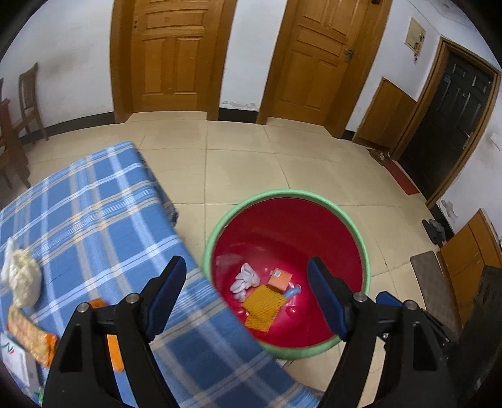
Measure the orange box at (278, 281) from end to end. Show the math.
True size ≈ 4.5 cm
Edges: (275, 288), (284, 270)
Size in pixels = √((284 - 275)² + (288 - 270)²) = 20 px
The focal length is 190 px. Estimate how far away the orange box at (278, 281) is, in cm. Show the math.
Depth = focal length × true size / size in pixels = 190 × 4.5 / 20 = 42.8 cm
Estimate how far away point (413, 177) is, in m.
1.789
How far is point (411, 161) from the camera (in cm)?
177.9
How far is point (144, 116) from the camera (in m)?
1.488
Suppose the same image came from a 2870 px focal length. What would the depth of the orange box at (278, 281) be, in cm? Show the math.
Depth = focal length × true size / size in pixels = 2870 × 4.5 / 20 = 645.8 cm
